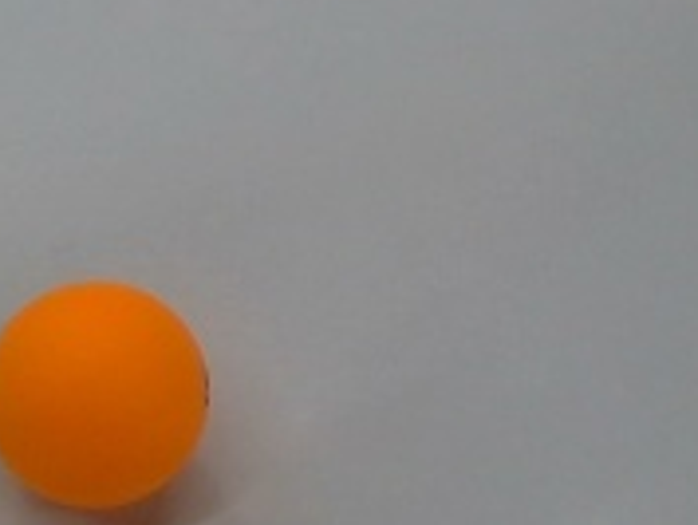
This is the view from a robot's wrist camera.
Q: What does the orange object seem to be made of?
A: It seems to be made of smooth, matte plastic.
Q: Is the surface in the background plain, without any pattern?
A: Yes, it's plain.
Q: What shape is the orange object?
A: The orange object is round, like a sphere.
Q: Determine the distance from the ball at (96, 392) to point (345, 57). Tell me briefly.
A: Straight line: 16.1 centimeters.
